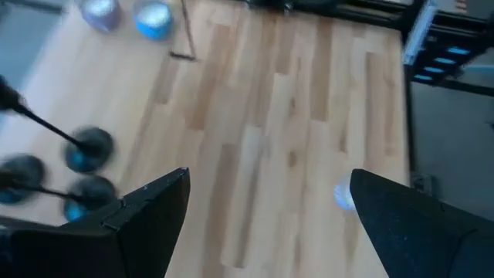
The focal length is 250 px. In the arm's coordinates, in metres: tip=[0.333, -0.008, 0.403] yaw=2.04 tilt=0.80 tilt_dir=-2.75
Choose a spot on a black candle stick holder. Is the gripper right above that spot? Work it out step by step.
Black candle stick holder: pixel (88, 150)
Where the gripper would land: (238, 243)
Gap right in the image ≈ -0.214 m
Gap up in the image ≈ 0.106 m
Image right, in the arm's axes = (cos(yaw), sin(yaw)) = (cos(2.04), sin(2.04)) = (-0.452, 0.892)
Image up, in the arm's axes = (-sin(yaw), cos(yaw)) = (-0.892, -0.452)
Move = gap right × image right + gap up × image up = -0.214 × (-0.452, 0.892) + 0.106 × (-0.892, -0.452) = (0.002, -0.239) m
Target = tip + move = (0.333, -0.008) + (0.002, -0.239) = (0.335, -0.247) m
Distance to move = √(0.002² + (-0.239)²) = 0.239 m
Lined up (within 0.02 m)? 0.239 ≥ 0.02, so no
